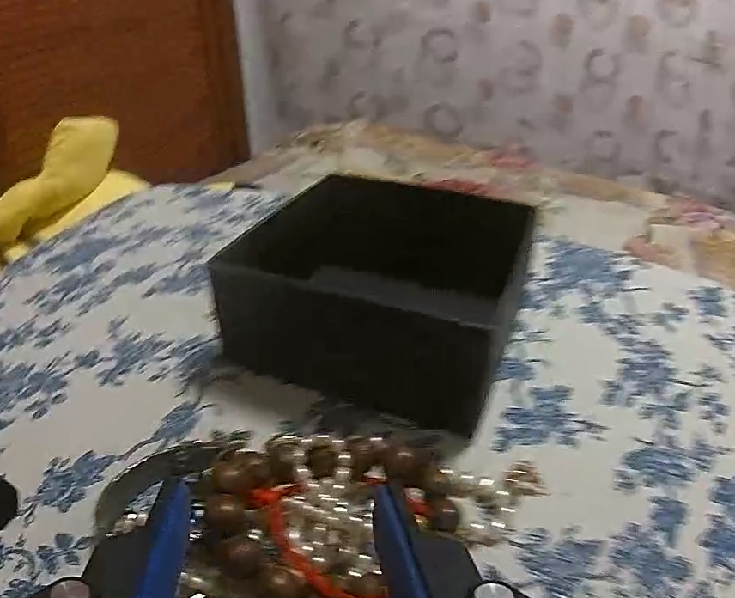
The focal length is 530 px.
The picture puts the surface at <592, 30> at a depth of 1.7 m.
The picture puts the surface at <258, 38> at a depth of 2.2 m.
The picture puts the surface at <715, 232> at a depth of 1.1 m.
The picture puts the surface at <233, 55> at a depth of 1.4 m.
